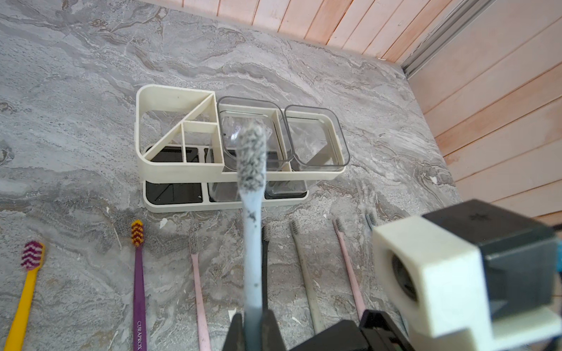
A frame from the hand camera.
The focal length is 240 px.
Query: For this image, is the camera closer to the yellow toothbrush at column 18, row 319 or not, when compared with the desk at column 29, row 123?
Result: yes
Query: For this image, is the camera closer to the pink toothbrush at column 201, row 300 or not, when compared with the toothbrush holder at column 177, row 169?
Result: no
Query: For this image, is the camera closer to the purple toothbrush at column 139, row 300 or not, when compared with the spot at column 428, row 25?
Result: yes
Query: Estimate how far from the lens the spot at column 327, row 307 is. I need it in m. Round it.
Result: Close to 0.32 metres.
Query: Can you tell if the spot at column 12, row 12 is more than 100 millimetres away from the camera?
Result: yes
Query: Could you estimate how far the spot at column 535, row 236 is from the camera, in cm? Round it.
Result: Depth: 9 centimetres.
